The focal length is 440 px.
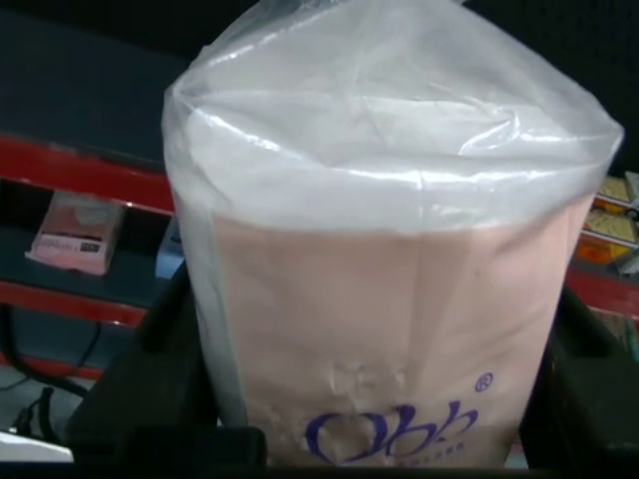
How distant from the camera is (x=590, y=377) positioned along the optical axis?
0.078 m

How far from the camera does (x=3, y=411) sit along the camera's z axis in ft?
3.326

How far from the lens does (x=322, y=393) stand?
0.251 ft

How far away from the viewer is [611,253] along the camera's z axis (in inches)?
16.47

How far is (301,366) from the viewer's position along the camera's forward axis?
0.244 ft

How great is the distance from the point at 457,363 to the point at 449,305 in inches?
0.51

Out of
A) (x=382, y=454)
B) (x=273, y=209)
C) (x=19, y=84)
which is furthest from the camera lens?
(x=19, y=84)

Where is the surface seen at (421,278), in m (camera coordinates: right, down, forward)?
(0.015, 0.006, 0.066)

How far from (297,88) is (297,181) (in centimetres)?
1.8

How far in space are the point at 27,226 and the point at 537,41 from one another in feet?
2.741

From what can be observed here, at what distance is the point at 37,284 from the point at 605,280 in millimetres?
798

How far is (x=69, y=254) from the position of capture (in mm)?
722

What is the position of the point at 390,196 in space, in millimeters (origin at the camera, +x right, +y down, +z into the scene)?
(10, -6, 62)

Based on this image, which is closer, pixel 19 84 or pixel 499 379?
pixel 499 379

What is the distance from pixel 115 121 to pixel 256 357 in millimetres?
388

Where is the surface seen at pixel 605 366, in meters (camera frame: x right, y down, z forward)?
(0.053, 0.023, 0.080)

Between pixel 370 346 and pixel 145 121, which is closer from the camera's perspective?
pixel 370 346

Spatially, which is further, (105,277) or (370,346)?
(105,277)

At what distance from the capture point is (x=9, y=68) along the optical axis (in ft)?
1.302

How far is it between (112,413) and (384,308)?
0.047 metres

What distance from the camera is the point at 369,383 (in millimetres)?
75

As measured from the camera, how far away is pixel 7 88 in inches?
15.25

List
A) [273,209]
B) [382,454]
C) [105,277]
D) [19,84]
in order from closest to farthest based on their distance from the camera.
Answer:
[273,209] < [382,454] < [19,84] < [105,277]
